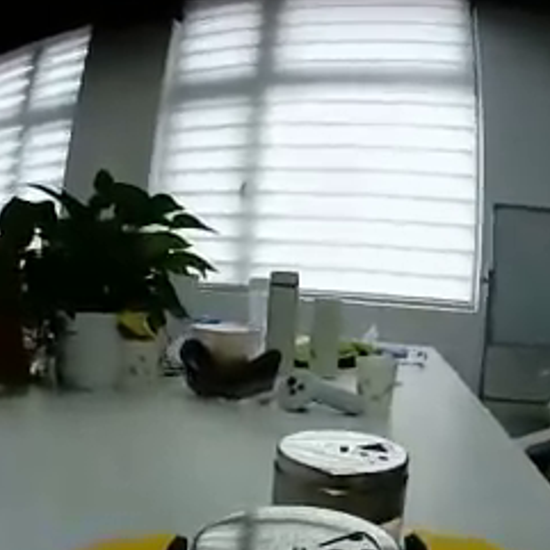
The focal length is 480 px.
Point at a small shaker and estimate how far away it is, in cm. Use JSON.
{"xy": [327, 468], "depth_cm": 16.7}
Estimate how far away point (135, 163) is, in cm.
247.6
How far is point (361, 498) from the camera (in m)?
0.16
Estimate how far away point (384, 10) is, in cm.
216.1
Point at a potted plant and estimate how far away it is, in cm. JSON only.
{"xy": [99, 254], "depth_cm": 72.4}
